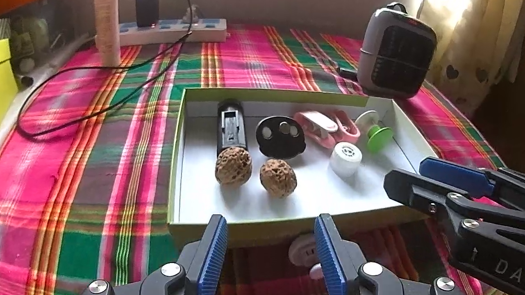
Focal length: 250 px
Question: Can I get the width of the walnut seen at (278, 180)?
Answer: Approx. 1 inch

